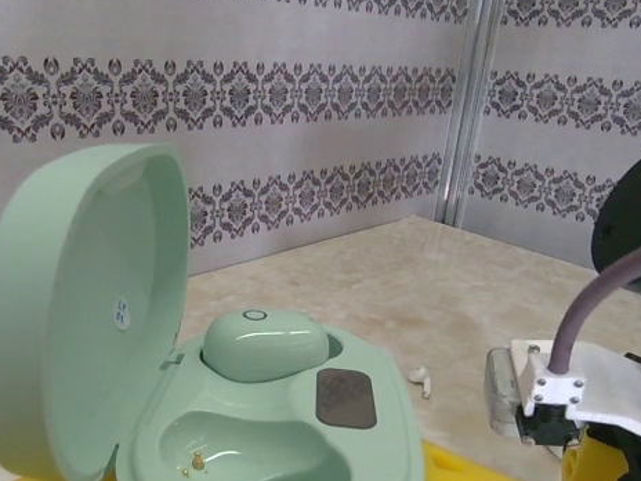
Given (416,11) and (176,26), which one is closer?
(176,26)

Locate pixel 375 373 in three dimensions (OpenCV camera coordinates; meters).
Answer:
(0.009, 0.022, 0.091)

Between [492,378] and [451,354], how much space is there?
256 mm

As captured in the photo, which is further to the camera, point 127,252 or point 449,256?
point 449,256

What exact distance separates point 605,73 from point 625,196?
2.206 ft

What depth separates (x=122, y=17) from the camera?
19.15 inches

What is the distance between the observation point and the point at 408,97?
2.765 feet

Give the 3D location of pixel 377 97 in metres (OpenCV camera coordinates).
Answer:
(0.079, -0.202, 0.790)

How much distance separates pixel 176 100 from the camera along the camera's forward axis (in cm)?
55.1

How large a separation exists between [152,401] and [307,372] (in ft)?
0.084

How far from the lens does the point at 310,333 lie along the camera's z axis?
95mm

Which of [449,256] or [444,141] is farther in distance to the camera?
[444,141]

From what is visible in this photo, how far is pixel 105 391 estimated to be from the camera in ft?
0.267

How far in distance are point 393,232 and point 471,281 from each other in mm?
187

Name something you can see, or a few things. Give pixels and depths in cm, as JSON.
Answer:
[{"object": "green case", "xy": [275, 477], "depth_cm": 7.3}, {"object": "white bud", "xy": [422, 379], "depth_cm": 46.2}]

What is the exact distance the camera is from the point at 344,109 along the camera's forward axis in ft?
2.444

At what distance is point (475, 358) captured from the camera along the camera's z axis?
512 mm

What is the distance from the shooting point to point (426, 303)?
2.021 feet
